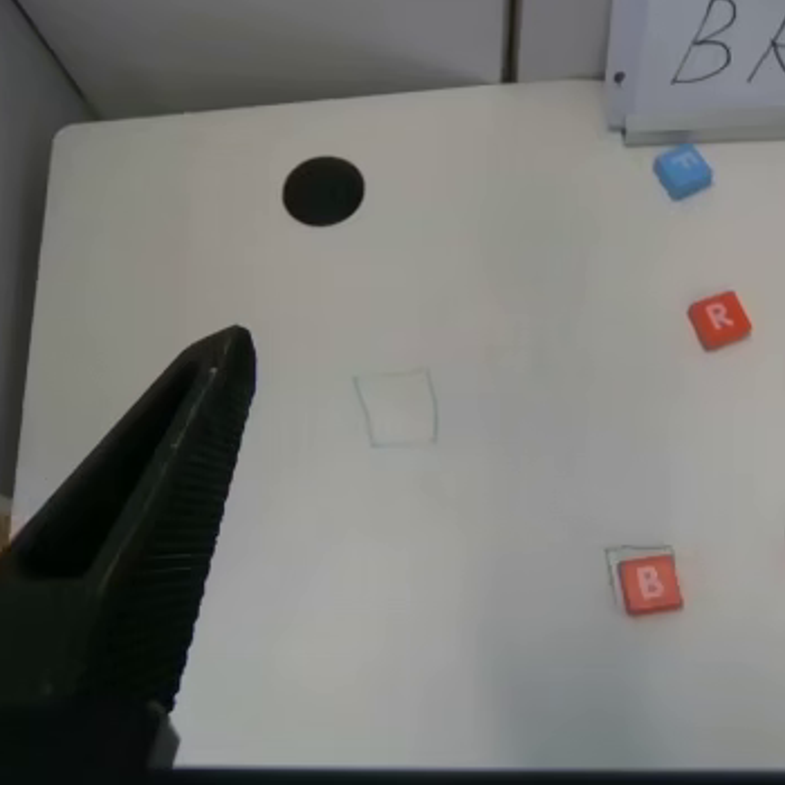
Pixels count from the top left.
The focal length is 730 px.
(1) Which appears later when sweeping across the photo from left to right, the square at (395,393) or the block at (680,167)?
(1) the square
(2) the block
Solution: (2)
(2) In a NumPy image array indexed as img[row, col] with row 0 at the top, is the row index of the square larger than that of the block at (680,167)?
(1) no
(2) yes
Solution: (2)
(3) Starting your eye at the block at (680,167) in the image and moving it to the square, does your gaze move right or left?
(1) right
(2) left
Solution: (2)
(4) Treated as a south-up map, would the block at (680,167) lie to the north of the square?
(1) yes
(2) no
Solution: (2)
